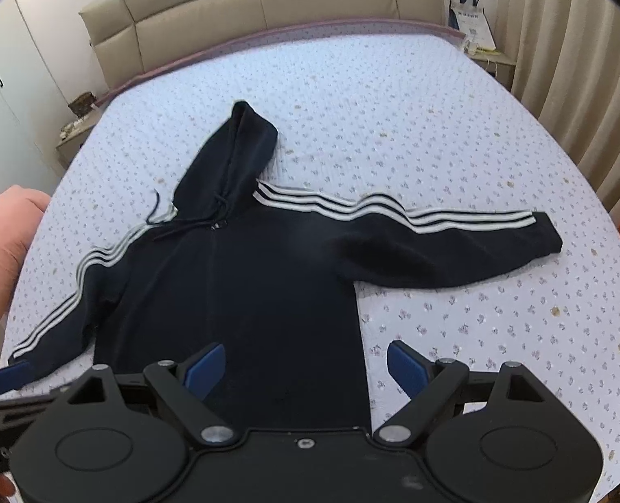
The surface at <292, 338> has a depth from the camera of 448mm.
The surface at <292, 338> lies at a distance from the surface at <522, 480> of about 430mm.
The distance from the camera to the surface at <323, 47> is 1095mm.
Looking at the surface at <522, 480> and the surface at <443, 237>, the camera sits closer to the surface at <522, 480>.
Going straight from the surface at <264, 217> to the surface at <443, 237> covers 332mm.
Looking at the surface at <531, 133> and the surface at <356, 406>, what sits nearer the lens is the surface at <356, 406>.
